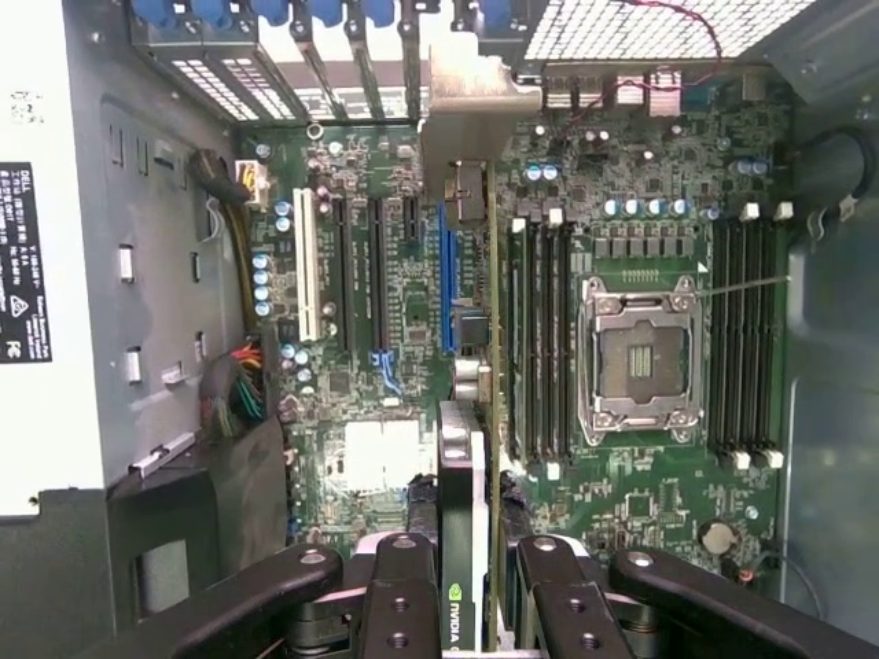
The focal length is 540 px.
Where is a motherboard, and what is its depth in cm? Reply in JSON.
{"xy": [642, 220], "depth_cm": 32.0}
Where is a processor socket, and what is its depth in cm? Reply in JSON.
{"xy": [639, 339], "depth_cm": 32.5}
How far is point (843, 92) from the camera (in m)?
0.254
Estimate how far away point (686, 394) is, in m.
0.327
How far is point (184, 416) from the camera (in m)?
0.241
